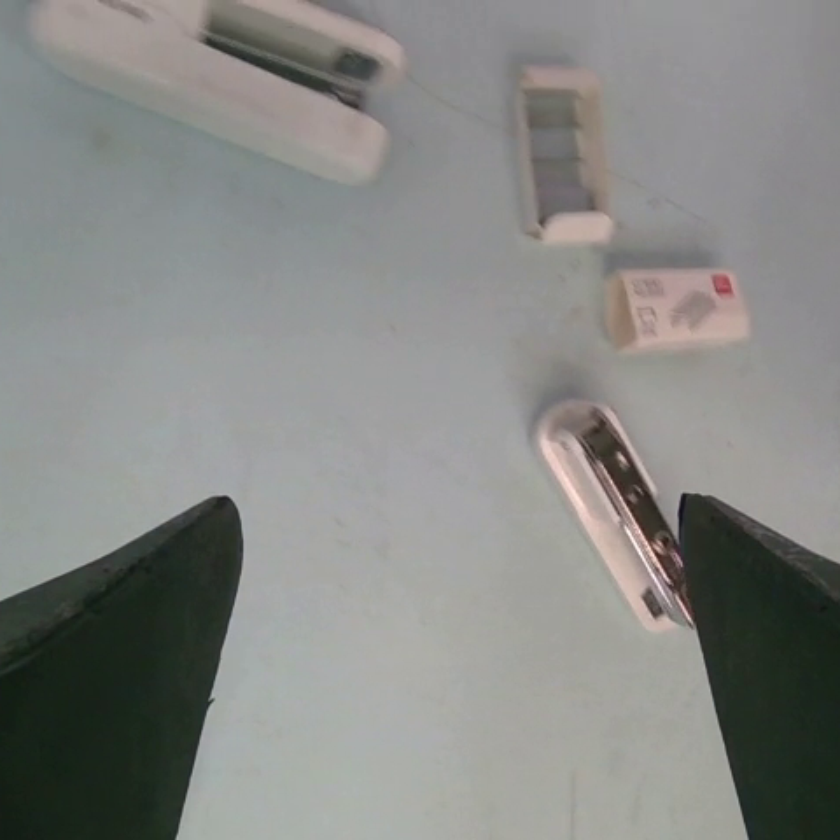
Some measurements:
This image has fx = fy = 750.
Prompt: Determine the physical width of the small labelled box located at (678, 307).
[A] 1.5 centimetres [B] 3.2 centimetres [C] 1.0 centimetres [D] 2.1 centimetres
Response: [B]

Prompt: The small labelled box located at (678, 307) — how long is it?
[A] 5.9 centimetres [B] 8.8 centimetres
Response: [A]

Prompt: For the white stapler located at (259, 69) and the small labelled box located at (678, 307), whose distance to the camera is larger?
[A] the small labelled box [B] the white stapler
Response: [A]

